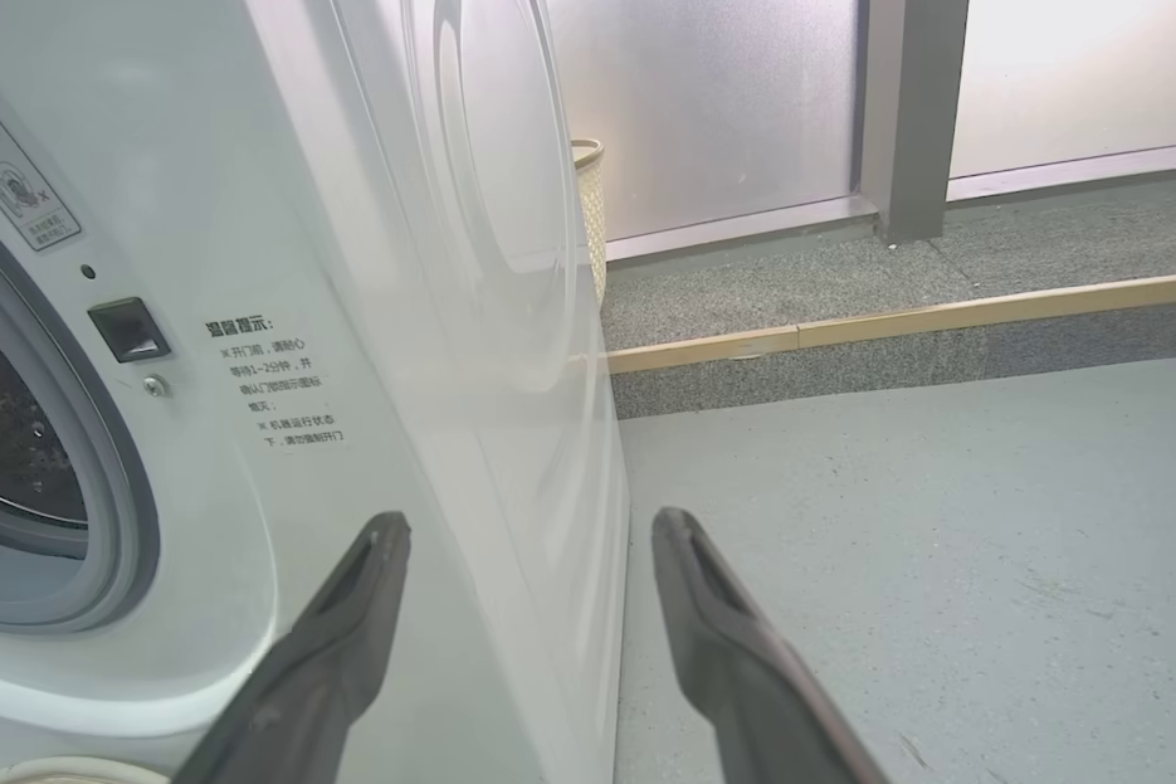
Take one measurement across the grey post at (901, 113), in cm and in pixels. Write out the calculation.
Real span ≈ 13.7 cm
Opposite edges: (861, 110), (955, 118)
Apparent span = √((955 - 861)² + (118 - 110)²) = 94 px
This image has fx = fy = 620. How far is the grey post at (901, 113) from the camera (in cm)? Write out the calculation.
Distance from the camera = focal length · real span / apparent span = 620 · 13.7 / 94 = 90.4 cm
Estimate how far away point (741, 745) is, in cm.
7.4
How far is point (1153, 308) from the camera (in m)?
0.765
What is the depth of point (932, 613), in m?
0.595
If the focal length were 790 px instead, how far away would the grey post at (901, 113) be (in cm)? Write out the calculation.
Distance from the camera = focal length · real span / apparent span = 790 · 13.7 / 94 = 115.1 cm
